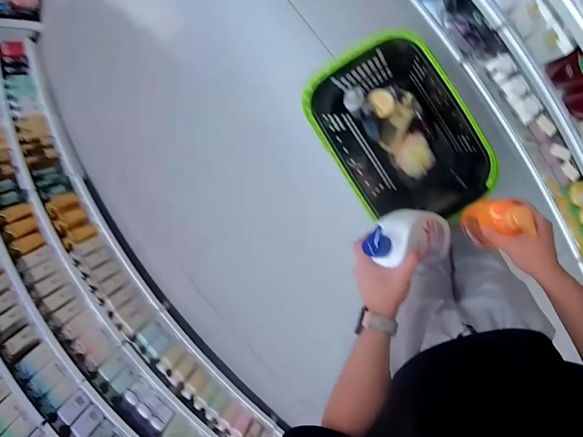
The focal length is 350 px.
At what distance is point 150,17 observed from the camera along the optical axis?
1359 millimetres

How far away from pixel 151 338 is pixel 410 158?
1.37 m

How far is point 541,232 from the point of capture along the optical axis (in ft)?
1.36

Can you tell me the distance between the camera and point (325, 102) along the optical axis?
1.01 metres

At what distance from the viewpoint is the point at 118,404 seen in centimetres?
119.3

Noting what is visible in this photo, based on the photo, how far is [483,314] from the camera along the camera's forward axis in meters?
0.55

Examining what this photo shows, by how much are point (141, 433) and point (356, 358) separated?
126.9 cm

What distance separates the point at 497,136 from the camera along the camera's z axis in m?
1.07

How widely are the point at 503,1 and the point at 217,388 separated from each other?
6.000 feet

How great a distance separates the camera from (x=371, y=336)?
47.1 cm

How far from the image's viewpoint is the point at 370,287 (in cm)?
52.3

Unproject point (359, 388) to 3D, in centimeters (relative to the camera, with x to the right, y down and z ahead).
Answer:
(8.0, 23.1, 42.7)

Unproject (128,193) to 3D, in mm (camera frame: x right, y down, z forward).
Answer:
(-826, -117, 1602)

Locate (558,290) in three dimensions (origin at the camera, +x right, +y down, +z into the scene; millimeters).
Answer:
(367, 107, 377)

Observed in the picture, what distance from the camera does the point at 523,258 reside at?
1.388 feet

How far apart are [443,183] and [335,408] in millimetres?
945

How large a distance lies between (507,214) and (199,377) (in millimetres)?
1552
